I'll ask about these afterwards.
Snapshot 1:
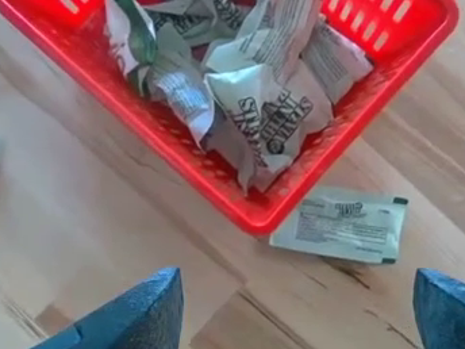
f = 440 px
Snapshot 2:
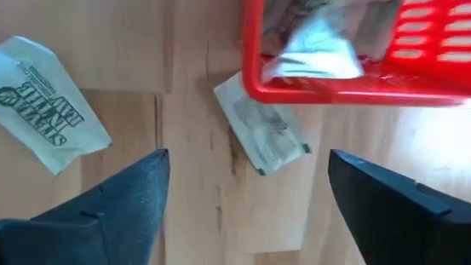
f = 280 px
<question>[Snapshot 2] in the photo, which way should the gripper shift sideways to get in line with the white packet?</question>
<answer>left</answer>
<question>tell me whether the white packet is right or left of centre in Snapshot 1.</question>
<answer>right</answer>
